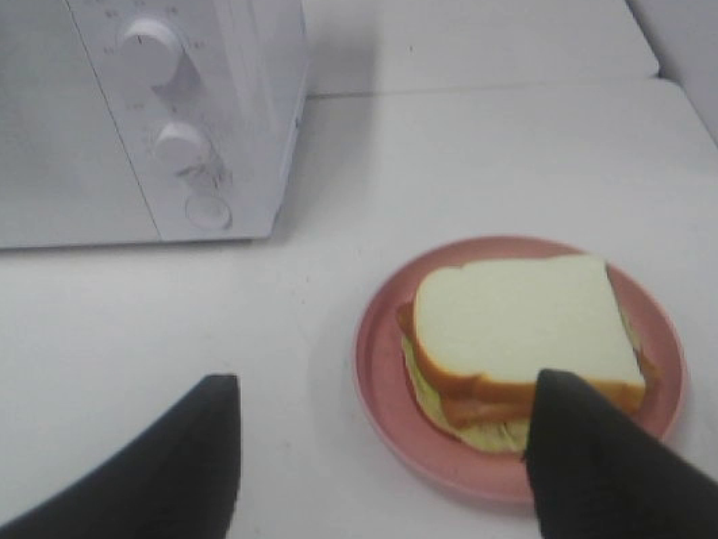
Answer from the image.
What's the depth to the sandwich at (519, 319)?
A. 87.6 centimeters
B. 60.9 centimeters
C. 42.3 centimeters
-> C. 42.3 centimeters
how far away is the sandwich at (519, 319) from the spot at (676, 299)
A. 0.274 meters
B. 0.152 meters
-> B. 0.152 meters
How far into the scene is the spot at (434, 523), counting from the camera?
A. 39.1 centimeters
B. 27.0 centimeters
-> A. 39.1 centimeters
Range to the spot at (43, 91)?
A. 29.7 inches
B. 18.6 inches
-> B. 18.6 inches
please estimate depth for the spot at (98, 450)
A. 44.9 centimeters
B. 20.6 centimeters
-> A. 44.9 centimeters
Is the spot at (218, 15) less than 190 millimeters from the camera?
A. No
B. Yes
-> A. No
